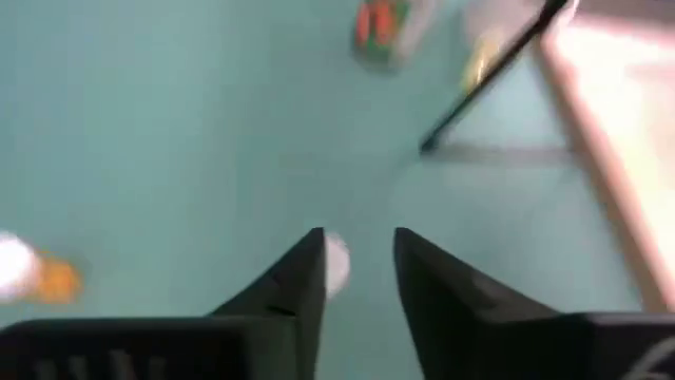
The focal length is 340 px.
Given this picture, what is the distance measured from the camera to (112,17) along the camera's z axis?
28.8cm

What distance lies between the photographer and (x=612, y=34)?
18.6 cm

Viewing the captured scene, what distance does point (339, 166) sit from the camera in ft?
0.928

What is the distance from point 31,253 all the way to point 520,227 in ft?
1.111

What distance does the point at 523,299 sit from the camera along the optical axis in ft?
0.213

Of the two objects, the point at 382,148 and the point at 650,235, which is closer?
the point at 650,235

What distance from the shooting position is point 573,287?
0.950 feet

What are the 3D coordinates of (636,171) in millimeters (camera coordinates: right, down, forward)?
(129, -8, 146)

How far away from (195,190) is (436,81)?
251mm

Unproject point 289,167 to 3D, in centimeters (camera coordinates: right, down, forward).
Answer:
(-3.6, -1.8, 27.2)

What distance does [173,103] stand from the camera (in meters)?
0.270

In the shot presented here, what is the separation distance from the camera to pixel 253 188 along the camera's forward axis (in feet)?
0.848

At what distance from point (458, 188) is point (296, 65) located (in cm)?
18.2

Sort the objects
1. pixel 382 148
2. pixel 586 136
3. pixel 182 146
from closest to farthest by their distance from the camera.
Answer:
1. pixel 586 136
2. pixel 182 146
3. pixel 382 148

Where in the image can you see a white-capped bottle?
(336,262)

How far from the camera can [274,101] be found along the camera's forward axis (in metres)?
0.293

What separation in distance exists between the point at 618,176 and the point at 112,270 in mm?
279

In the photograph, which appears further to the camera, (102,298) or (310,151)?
(310,151)
